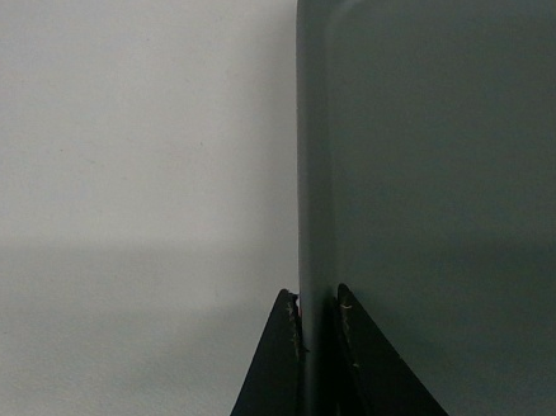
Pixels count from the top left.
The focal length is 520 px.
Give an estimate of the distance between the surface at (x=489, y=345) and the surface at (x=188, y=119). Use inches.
Somewhere around 3.7 in.
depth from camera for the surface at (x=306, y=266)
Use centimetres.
Roughly 10.6 cm.
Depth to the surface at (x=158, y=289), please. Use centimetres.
Looks like 11.8 cm.
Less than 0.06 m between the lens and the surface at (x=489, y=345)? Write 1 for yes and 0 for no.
0
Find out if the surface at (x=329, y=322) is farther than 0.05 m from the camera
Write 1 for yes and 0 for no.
1
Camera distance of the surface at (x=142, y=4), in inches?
That's 6.6 in.
